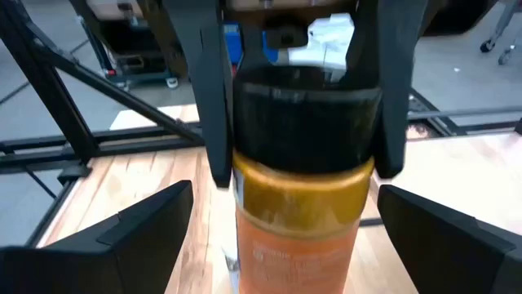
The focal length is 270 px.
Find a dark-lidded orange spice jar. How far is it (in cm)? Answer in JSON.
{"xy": [303, 118], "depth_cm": 6.2}
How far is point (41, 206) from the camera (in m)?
0.483
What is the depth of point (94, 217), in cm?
43.6
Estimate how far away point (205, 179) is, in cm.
49.2
